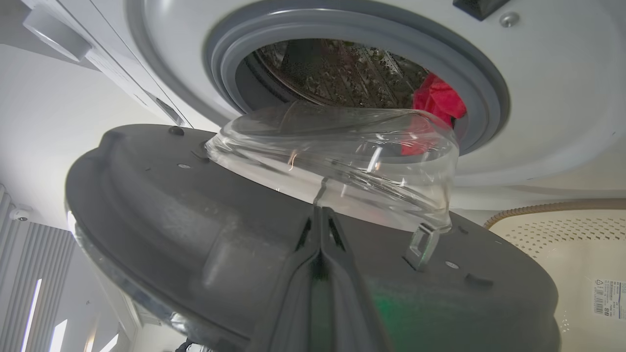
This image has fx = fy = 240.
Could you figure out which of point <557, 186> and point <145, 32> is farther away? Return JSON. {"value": "point <557, 186>"}
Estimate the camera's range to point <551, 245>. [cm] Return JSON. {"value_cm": 35}
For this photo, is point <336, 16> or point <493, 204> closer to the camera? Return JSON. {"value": "point <336, 16>"}
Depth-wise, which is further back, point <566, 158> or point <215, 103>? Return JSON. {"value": "point <215, 103>"}
